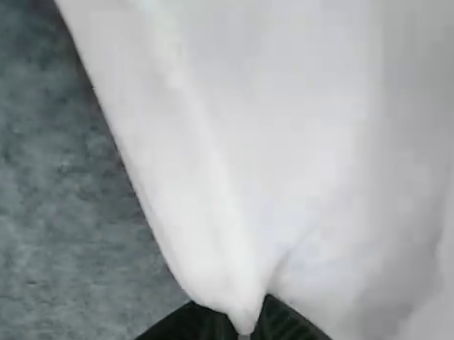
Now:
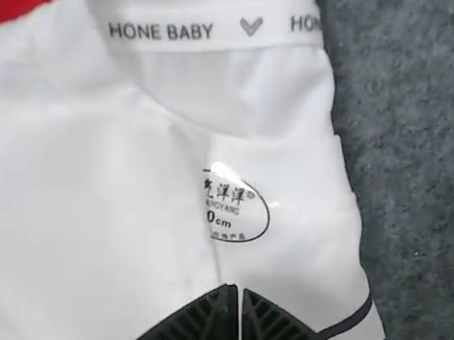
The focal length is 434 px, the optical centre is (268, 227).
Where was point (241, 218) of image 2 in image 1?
out of view
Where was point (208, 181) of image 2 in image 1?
out of view
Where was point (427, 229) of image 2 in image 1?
out of view
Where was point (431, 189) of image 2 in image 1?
out of view
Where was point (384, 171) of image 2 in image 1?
out of view
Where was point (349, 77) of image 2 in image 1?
out of view
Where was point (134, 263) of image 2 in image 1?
out of view
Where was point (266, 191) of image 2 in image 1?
out of view
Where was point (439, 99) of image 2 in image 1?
out of view
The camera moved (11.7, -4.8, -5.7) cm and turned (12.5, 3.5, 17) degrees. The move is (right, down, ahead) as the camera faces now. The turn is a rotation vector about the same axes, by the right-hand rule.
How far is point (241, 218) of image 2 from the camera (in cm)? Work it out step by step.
Same point in image 1: out of view, so can't triangulate
Estimated depth ≈ 13.2 cm
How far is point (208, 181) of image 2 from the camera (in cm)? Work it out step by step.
Same point in image 1: out of view, so can't triangulate
Estimated depth ≈ 12.9 cm
